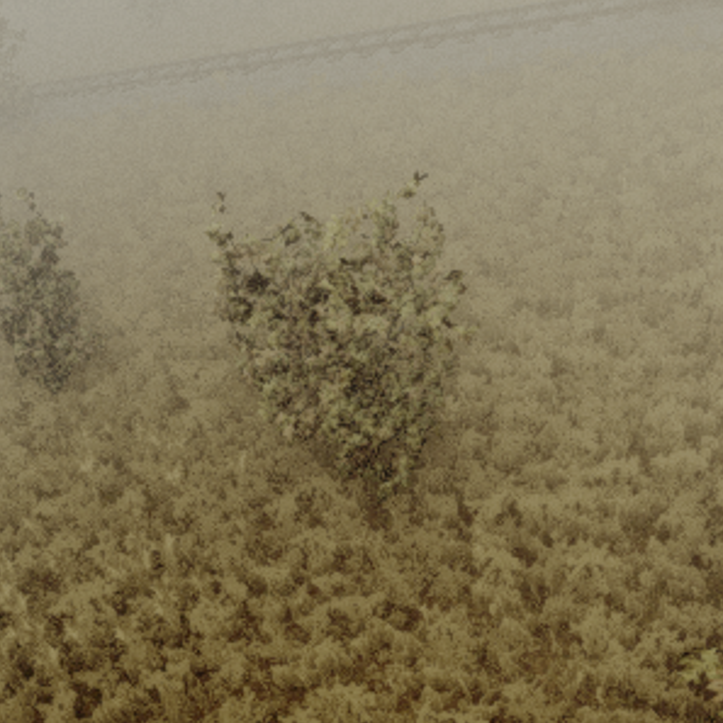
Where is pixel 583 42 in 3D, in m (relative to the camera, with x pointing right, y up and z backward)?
(5.45, 7.93, -23.50)

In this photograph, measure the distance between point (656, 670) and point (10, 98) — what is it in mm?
29803

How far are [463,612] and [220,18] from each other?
34051 millimetres

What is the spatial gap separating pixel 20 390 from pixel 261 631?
812cm

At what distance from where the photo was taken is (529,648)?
27.5 ft

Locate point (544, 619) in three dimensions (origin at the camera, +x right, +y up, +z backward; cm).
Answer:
(199, -289, -866)

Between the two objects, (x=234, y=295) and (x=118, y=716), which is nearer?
(x=118, y=716)

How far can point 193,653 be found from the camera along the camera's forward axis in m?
8.44

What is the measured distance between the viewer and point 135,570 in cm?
939

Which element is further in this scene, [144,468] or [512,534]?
[144,468]

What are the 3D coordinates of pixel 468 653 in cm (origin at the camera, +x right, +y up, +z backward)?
(110, -307, -798)

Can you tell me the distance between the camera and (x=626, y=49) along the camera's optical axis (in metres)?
22.6

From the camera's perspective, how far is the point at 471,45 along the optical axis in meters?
25.1

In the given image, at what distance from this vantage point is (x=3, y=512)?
11.3 m

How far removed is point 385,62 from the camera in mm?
25846

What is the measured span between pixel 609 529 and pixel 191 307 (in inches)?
385

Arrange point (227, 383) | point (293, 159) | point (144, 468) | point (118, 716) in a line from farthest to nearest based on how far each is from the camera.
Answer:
1. point (293, 159)
2. point (227, 383)
3. point (144, 468)
4. point (118, 716)

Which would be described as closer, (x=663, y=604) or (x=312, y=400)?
(x=663, y=604)

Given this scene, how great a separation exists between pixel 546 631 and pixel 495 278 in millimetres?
7387

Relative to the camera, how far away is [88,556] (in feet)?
33.0

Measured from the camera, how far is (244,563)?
9521 millimetres

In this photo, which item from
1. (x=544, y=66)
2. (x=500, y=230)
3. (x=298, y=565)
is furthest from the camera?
(x=544, y=66)

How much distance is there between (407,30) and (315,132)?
6.75 metres
